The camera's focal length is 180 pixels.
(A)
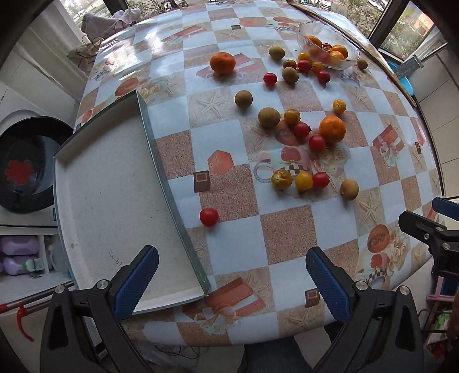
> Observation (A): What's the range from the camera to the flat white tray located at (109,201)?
208 millimetres
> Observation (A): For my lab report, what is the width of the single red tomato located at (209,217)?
22 millimetres
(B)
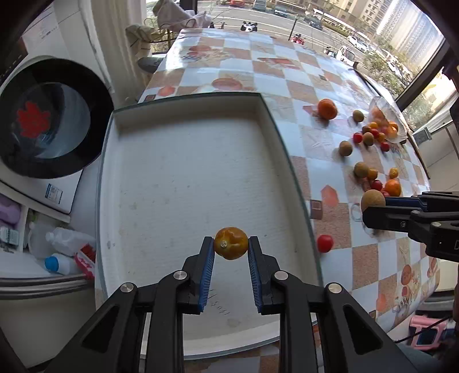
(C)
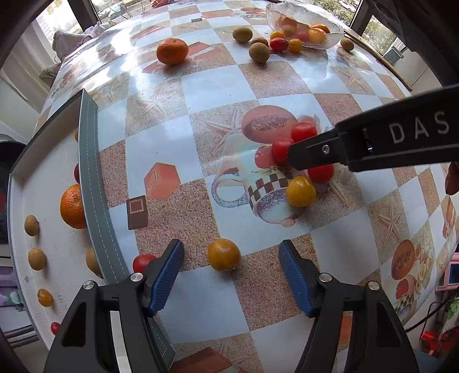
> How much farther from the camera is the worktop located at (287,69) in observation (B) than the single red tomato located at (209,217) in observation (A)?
115 millimetres
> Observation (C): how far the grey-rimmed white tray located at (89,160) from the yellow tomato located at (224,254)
136 millimetres
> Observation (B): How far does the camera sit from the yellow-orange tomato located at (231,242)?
112 millimetres
